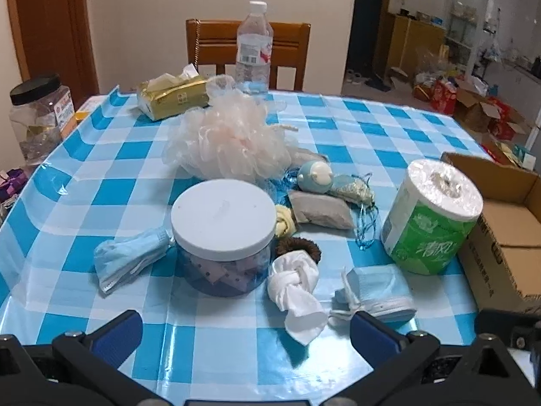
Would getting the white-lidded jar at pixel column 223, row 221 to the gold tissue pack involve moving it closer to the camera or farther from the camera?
Farther
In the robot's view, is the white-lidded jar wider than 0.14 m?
Nope
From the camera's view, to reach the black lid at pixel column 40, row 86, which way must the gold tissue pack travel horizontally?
Left
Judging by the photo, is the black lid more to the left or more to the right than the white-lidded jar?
Left
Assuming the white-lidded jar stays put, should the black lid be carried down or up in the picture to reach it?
Down
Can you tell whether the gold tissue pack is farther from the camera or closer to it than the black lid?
Farther
